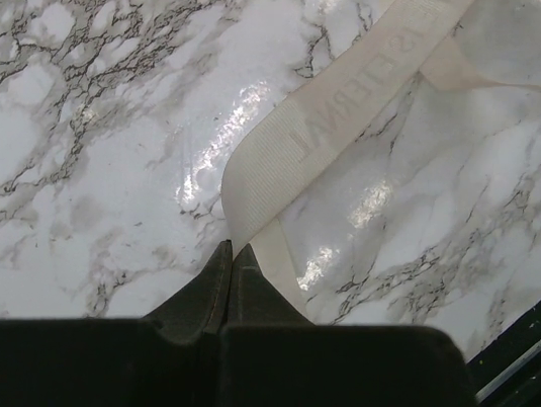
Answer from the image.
### Looking at this photo, is the spot at (228, 276) farther from the camera than the spot at (461, 272)?
No.

### Is it the case that the spot at (512, 166) lies farther from the camera than the spot at (503, 377)?
No.

### What is the distance between the camera and the spot at (538, 280)? Measure in cm.
Roughly 27 cm.

### distance camera the spot at (75, 308)
Measure in cm.
Roughly 29 cm.

### Now find how far the spot at (538, 280) is from the spot at (461, 272). Measure in cm.
Roughly 5 cm.

### Distance of the spot at (410, 290) from the lens? Measure in cm.
Roughly 27 cm.

### how far is it the spot at (75, 308) to the spot at (410, 290)
Measure in cm.
Roughly 24 cm.

